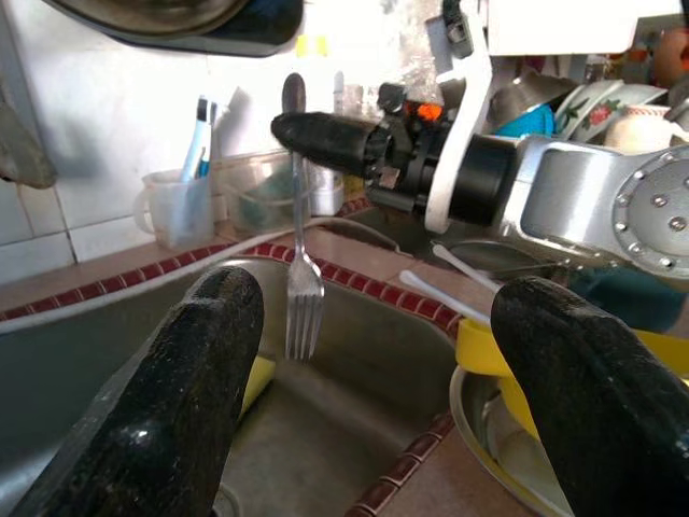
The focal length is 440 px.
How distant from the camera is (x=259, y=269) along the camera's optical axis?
49.6 cm

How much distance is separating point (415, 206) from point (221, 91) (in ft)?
1.007

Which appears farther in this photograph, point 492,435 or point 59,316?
point 59,316

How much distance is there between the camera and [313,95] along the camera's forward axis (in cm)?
53.5

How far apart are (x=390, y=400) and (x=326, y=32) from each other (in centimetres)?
51.6

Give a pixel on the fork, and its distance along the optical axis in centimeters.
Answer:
[304,290], 27.0 centimeters

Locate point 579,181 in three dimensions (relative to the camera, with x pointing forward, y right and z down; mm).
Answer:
(199, 106, -34)

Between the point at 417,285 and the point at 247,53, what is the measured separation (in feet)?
1.184

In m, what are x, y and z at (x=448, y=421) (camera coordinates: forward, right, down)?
(0.240, 0.055, 0.093)

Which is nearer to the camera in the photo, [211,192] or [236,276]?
[236,276]

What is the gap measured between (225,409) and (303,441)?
1.303ft

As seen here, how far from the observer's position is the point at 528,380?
87 millimetres

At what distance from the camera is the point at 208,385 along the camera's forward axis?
0.223ft

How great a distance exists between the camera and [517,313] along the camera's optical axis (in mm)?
94

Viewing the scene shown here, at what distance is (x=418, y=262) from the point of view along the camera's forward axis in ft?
1.511

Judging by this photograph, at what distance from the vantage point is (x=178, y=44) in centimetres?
46.4

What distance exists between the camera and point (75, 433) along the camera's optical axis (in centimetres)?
5.7

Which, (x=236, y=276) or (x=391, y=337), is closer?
(x=236, y=276)
